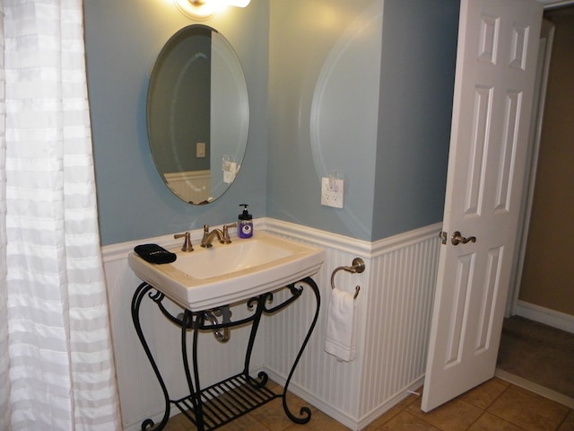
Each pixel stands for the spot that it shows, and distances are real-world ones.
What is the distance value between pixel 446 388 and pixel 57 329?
1834 mm

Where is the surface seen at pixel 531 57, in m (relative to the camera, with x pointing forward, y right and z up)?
(2.01, 1.18, 0.76)

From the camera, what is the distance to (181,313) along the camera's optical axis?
1906mm

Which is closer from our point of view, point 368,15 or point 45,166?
point 45,166

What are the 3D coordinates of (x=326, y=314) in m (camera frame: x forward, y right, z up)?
(2.00, 0.19, -0.48)

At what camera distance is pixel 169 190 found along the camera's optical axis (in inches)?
71.4

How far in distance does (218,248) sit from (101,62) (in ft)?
2.87

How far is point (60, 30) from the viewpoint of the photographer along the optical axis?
1019mm

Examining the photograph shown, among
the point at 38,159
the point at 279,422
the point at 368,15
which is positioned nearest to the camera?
the point at 38,159

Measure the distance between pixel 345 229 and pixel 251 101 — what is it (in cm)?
79

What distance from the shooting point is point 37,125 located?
1018 mm

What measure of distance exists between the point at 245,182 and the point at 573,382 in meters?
2.17

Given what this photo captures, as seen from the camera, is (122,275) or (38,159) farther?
(122,275)

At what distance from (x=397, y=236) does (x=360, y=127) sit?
1.75ft

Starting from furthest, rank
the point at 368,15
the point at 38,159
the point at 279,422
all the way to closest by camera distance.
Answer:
the point at 279,422
the point at 368,15
the point at 38,159

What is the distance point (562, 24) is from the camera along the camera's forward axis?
2756 mm

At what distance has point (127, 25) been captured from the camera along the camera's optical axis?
1582 millimetres

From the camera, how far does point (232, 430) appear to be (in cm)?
196

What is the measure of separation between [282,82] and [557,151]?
209 centimetres

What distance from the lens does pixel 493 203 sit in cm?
204

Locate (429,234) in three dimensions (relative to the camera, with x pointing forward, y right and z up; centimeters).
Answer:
(211, 72, -10)

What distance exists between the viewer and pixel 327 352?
1.91m
